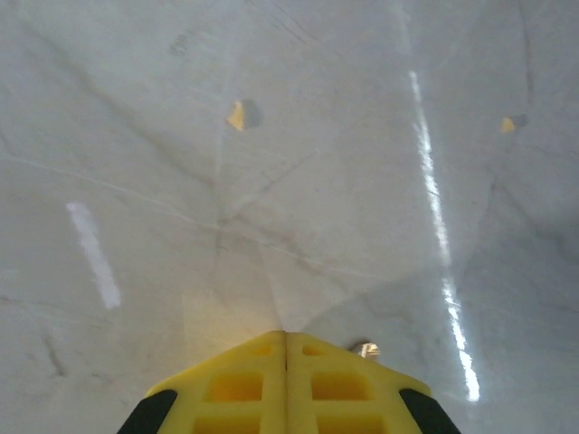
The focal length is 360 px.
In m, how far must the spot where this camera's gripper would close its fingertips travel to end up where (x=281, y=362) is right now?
0.020

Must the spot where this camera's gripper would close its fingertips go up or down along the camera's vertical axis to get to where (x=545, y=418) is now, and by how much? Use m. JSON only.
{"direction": "down", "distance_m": 0.030}

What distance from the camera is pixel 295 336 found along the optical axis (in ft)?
0.282

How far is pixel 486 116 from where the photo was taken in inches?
3.71

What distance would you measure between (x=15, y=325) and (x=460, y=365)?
0.391 feet

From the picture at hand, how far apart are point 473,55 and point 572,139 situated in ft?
0.129

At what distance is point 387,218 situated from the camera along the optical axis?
94 millimetres

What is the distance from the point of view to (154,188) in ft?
0.272

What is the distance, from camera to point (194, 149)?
0.272 feet

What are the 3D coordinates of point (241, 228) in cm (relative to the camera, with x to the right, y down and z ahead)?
(-1.1, 0.2, 8.8)

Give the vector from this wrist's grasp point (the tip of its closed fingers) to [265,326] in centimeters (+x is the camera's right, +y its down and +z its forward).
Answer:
(-0.6, -0.7, 0.0)

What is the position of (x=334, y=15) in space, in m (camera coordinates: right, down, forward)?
(0.012, -0.048, 0.084)

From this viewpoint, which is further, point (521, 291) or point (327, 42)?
point (521, 291)

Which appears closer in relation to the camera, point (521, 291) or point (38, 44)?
point (38, 44)

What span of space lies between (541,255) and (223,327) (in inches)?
3.71

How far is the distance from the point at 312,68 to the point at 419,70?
0.028m

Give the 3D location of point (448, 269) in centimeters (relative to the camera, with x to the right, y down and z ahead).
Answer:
(4.6, 1.5, 9.9)

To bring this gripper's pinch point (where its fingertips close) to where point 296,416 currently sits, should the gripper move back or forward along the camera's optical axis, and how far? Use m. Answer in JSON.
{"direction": "back", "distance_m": 0.036}

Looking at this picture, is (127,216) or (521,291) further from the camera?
(521,291)

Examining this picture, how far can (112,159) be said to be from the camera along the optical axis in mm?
80

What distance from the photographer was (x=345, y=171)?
9.0 cm

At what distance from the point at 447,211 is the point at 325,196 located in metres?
0.035

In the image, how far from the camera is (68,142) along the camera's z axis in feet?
0.257

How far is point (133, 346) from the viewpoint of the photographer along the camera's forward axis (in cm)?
8.8

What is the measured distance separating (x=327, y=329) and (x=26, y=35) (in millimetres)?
97
